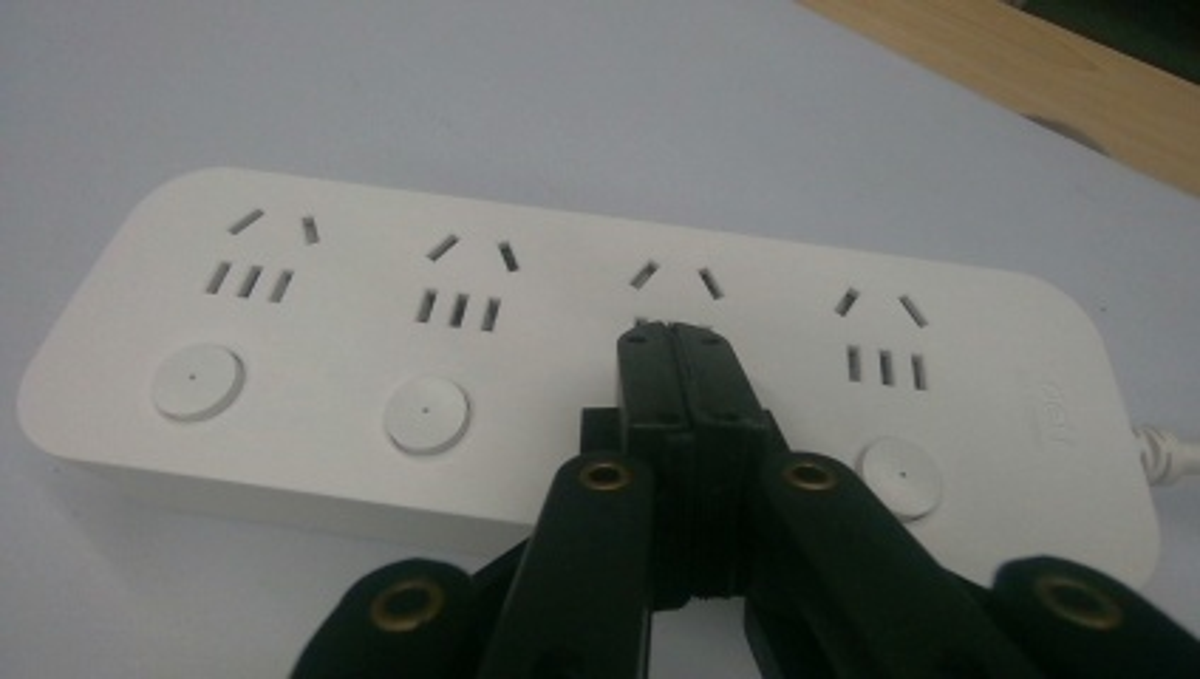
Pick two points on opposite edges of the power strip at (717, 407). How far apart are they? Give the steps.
True size ≈ 19.9 cm
Endpoints: (58, 322), (1136, 461)
Size in the image = √((1136 - 58)² + (461 - 322)²) = 1087 px
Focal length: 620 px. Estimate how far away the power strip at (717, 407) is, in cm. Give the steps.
Depth = focal length × true size / size in the image = 620 × 19.9 / 1087 = 11.4 cm
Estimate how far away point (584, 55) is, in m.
0.21
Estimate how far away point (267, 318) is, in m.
0.12
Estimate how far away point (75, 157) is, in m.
0.17
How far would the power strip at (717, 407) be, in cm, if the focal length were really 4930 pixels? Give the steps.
Depth = focal length × true size / size in the image = 4930 × 19.9 / 1087 = 90.3 cm
